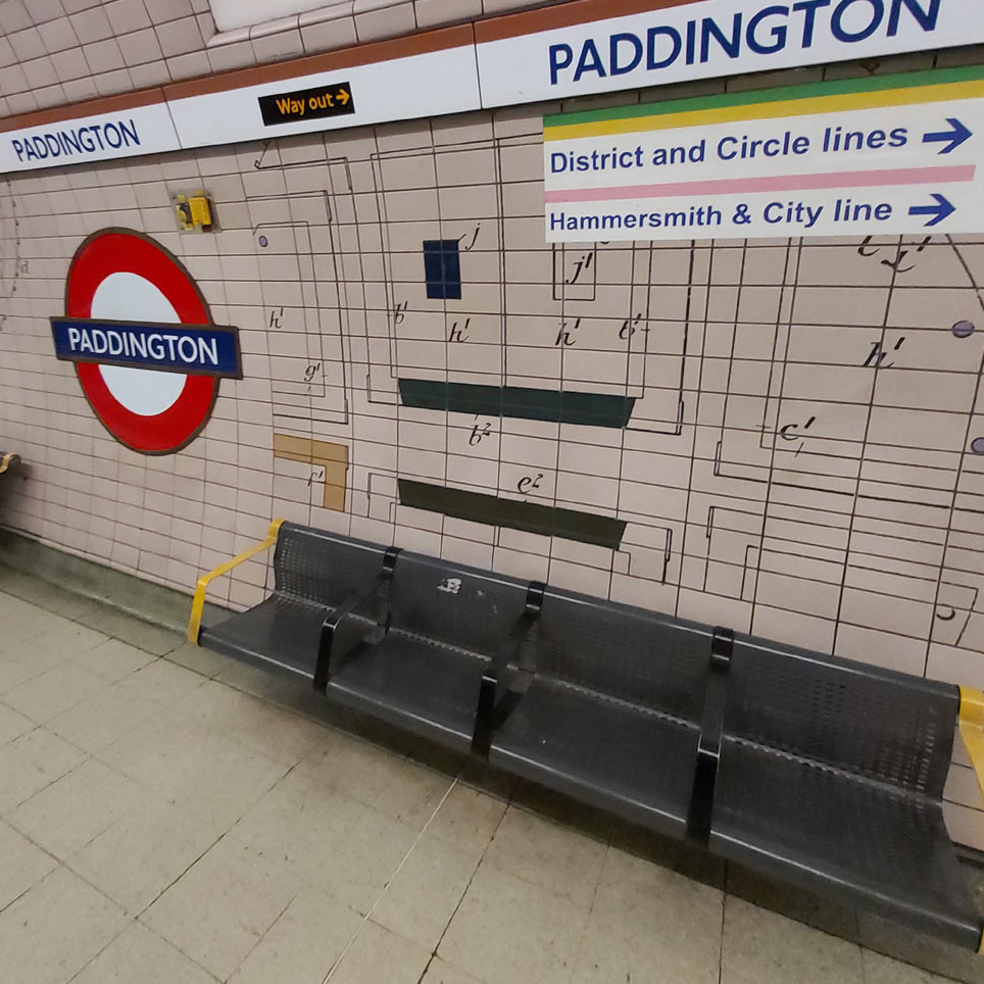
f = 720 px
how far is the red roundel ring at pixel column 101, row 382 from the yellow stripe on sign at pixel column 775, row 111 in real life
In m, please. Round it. 3.0
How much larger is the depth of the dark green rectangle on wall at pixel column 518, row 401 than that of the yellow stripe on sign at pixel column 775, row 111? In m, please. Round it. 0.6
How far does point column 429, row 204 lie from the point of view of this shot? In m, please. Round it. 2.3
